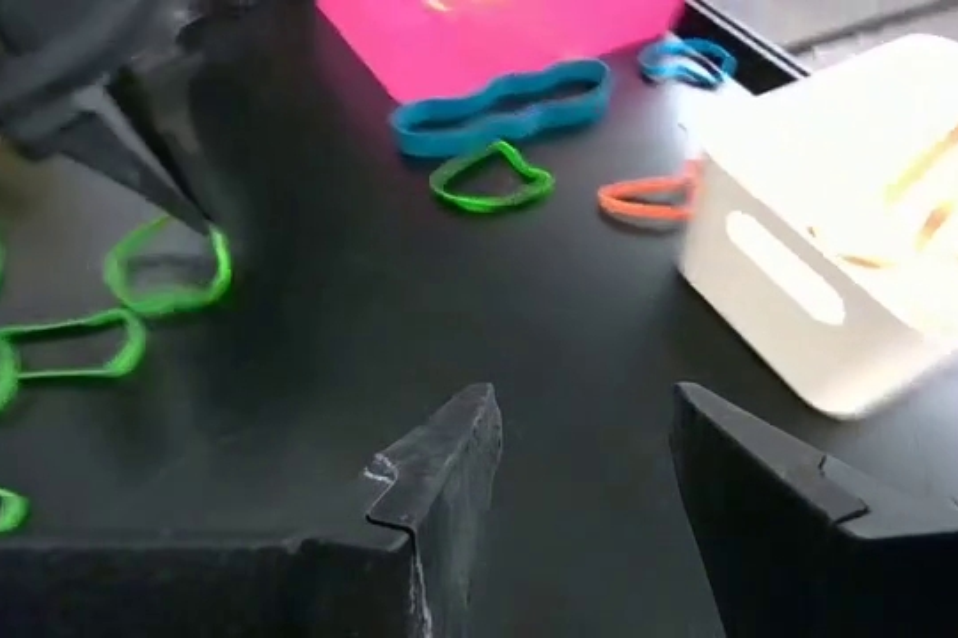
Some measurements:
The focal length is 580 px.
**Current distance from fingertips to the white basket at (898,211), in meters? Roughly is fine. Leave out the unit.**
0.31

